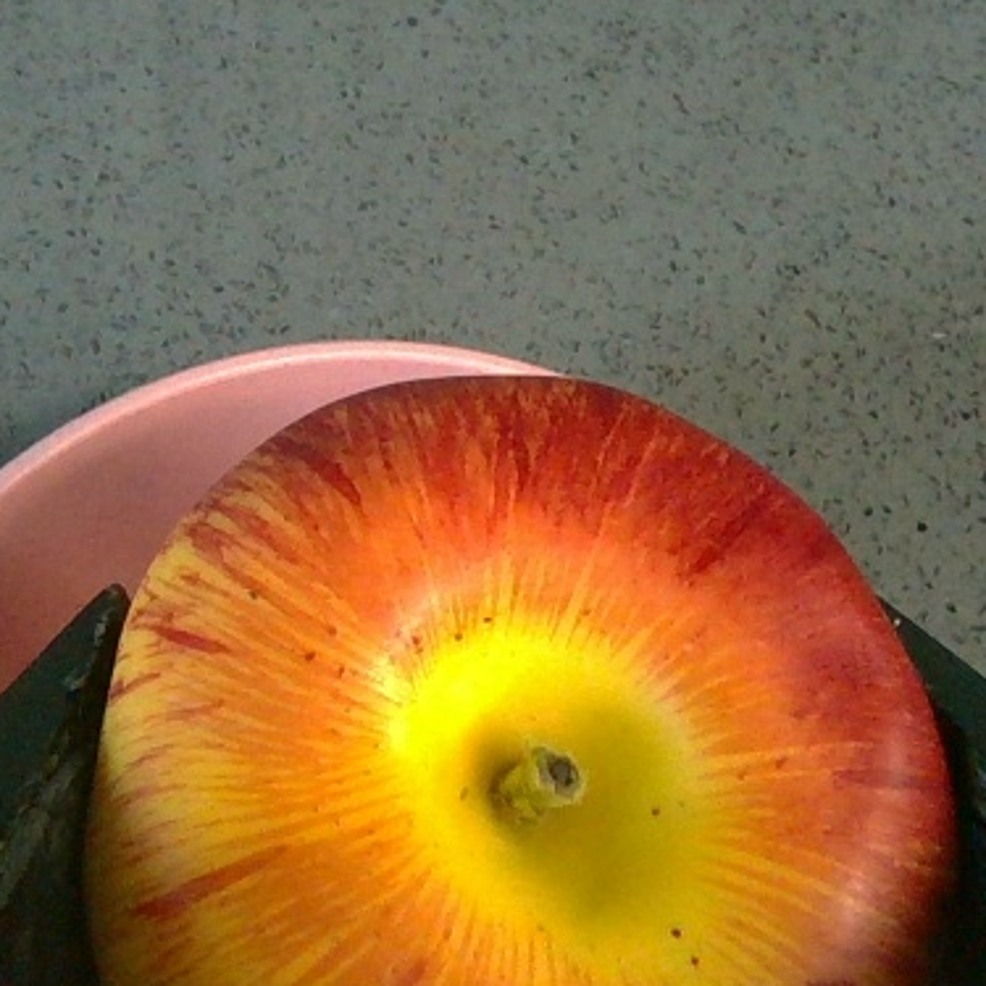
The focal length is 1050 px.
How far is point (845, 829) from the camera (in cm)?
6.9
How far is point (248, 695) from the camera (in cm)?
7.2
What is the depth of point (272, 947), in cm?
6.5
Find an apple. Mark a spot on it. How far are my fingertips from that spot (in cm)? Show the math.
Where the fingertips would meet: at (459, 601), depth ≈ 10.2 cm
Apple: at (511, 695), depth ≈ 7.4 cm
Ahead = object depth − fingertip depth = 7.4 − 10.2 = -2.8 cm
Right of the fingertips ≈ 0.1 cm
Down from the fingertips ≈ 0.1 cm
Distance = √(ahead² + right² + down²) = √((-2.8)² + 0.1² + 0.1²) = 2.8 cm
